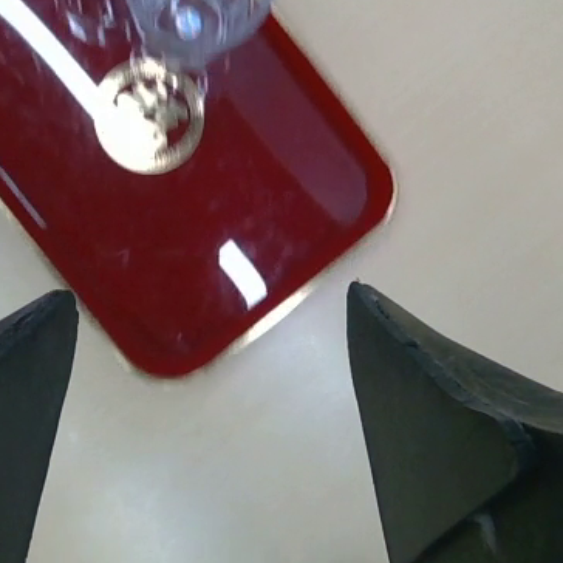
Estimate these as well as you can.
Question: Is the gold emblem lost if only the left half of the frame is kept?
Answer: No.

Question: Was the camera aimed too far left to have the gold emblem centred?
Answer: No.

